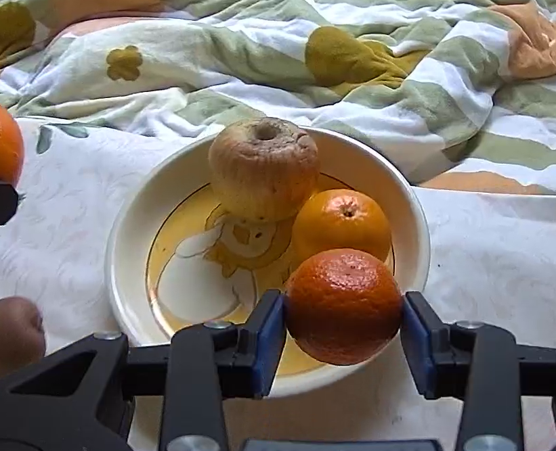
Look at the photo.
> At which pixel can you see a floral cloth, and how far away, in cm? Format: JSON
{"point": [536, 254], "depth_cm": 30.7}
